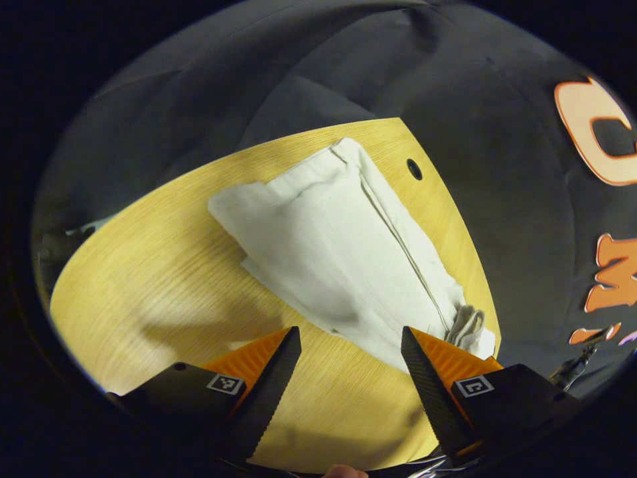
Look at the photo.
[request] Which would the camera see as farther away: the spot at pixel [405, 277] or the spot at pixel [362, 339]?
[reply] the spot at pixel [405, 277]
[request] delta depth the spot at pixel [419, 188] vs the spot at pixel [208, 366]?
[reply] 32 centimetres
[request] In this image, which is closer: the spot at pixel [180, 313] or the spot at pixel [490, 197]?
[reply] the spot at pixel [180, 313]
[request] Let me check the distance from the spot at pixel [419, 188] to the spot at pixel [405, 277].
[reply] 24 centimetres
[request] Quick one: depth of the spot at pixel [455, 173]?
[reply] 47 centimetres
[request] Straight-line distance, the spot at pixel [455, 173] to the spot at pixel [362, 339]?
[reply] 54 centimetres
[request] Between the spot at pixel [490, 197] and the spot at pixel [180, 313], how far is it?
[reply] 67 centimetres
